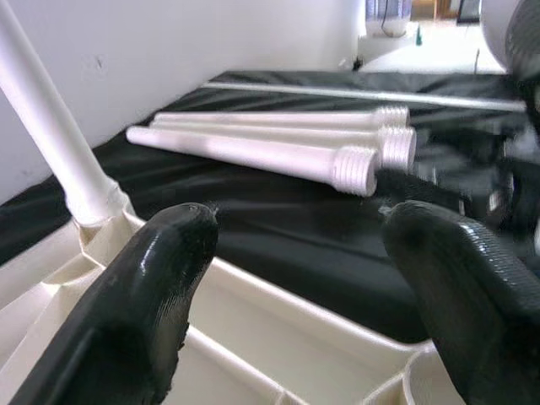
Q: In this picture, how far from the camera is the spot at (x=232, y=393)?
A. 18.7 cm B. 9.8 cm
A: A.
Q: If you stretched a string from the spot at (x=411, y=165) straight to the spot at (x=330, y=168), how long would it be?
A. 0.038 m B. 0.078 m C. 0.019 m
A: B.
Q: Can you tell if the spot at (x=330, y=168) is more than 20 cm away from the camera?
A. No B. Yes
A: B.
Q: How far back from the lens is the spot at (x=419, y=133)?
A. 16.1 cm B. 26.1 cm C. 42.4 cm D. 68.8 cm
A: C.
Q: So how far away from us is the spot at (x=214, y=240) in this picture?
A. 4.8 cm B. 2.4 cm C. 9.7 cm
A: C.
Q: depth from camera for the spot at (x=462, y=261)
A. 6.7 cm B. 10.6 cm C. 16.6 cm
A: A.
